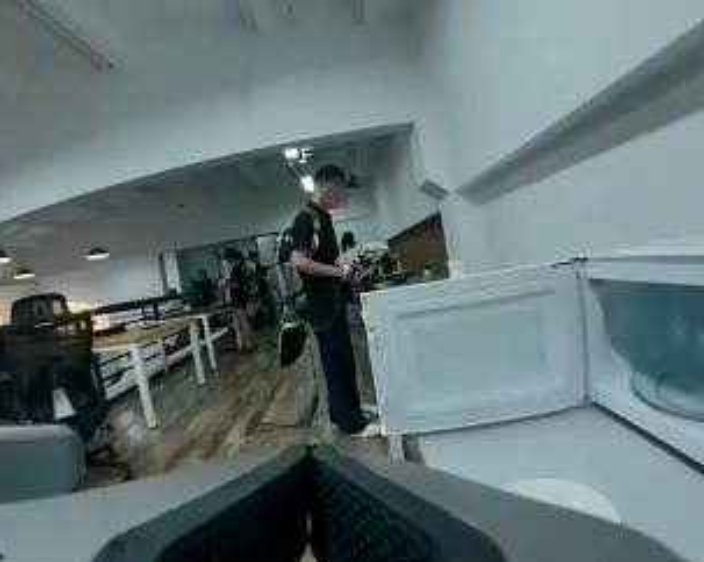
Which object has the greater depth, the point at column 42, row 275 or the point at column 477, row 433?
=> The farther one is the point at column 42, row 275.
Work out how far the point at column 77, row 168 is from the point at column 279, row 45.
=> Just about 227 centimetres.
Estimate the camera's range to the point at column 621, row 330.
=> Roughly 55 centimetres from the viewpoint.
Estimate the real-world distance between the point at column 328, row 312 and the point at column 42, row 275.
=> It's about 487 centimetres.
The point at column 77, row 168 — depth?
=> I'd say 274 centimetres.
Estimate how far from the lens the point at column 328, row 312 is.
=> I'd say 199 centimetres.
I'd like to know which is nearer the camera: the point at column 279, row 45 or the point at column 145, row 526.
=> The nearer one is the point at column 145, row 526.
